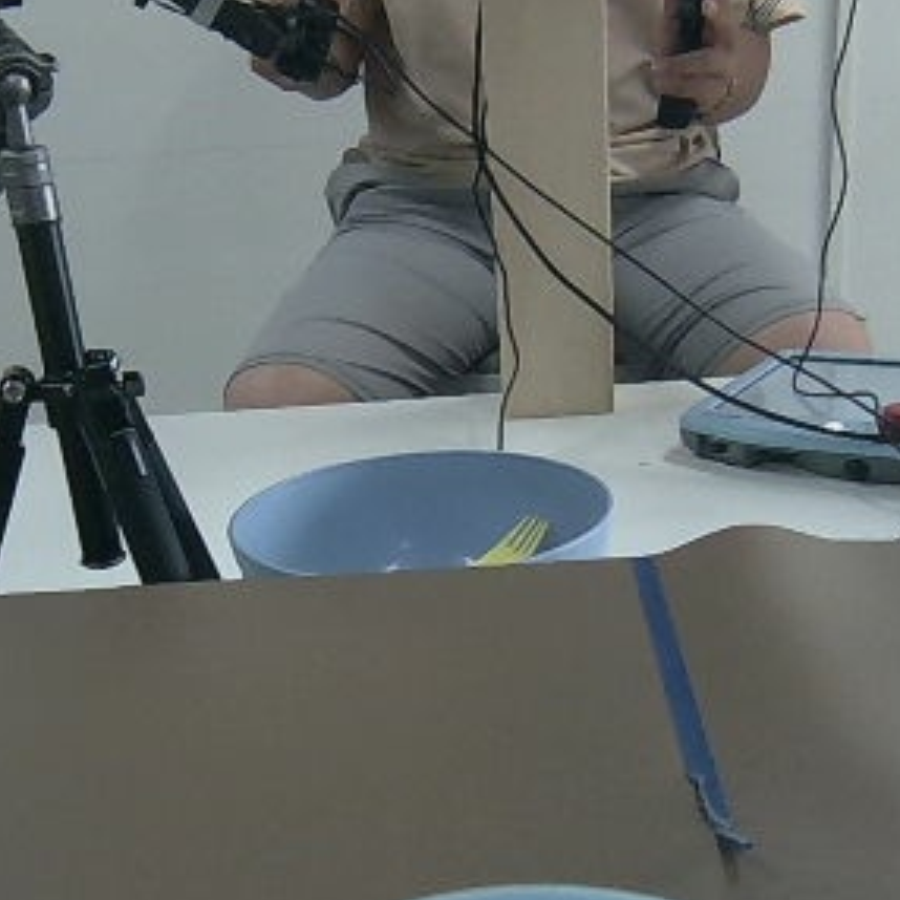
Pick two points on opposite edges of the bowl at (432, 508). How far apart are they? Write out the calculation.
True span ≈ 19.7 cm
Edges: (230, 521), (610, 500)
Span in the image = √((610 − 230)² + (521 − 500)²) = 381 px
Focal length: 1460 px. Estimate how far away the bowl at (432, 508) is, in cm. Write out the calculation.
Distance = focal length × true span / span in the image = 1460 × 19.7 / 381 = 75.5 cm
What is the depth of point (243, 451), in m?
1.202
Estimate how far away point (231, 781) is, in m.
0.494
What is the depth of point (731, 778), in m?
0.472
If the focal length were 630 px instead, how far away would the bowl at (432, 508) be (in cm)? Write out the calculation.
Distance = focal length × true span / span in the image = 630 × 19.7 / 381 = 32.6 cm
